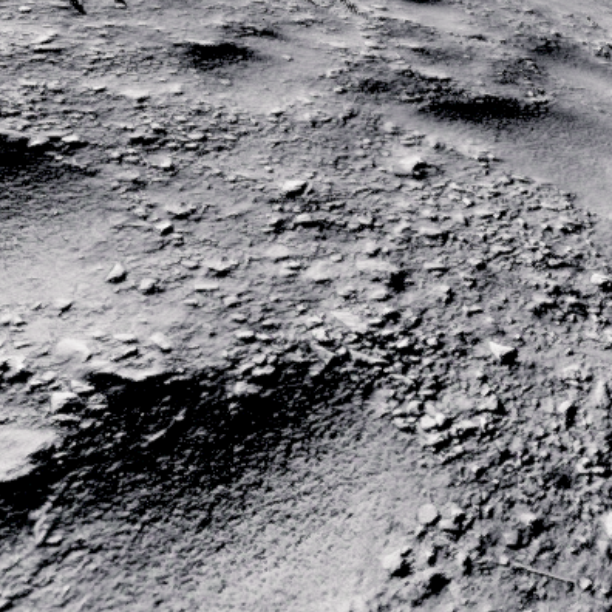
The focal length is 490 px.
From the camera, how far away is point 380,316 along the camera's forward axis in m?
1.31

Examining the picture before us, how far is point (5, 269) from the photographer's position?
127 centimetres

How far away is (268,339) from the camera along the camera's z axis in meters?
1.20

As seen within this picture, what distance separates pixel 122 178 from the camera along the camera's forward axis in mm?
1618

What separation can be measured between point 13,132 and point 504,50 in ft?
10.3

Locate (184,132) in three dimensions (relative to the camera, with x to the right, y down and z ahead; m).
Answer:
(-0.40, -0.59, 1.89)

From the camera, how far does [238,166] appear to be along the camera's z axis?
178 centimetres

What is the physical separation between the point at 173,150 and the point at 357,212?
64 centimetres

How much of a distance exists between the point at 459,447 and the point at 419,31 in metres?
3.19

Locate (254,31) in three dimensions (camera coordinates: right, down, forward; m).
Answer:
(-0.23, -1.36, 2.77)

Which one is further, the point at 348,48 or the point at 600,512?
the point at 348,48

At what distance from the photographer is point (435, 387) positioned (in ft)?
3.74

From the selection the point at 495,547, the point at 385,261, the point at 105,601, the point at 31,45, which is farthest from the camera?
the point at 31,45

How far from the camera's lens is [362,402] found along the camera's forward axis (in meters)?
1.08

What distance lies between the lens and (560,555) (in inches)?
33.3

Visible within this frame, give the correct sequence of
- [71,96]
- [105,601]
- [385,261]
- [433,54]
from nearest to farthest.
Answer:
[105,601], [385,261], [71,96], [433,54]

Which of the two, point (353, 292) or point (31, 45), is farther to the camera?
point (31, 45)

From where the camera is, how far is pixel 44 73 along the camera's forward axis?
6.68 ft

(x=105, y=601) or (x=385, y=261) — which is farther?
(x=385, y=261)

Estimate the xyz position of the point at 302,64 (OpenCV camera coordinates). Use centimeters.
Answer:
(1, -114, 257)

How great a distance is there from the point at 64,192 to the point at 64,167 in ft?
0.42

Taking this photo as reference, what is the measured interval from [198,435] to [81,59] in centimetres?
179

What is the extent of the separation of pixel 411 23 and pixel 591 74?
1339 millimetres
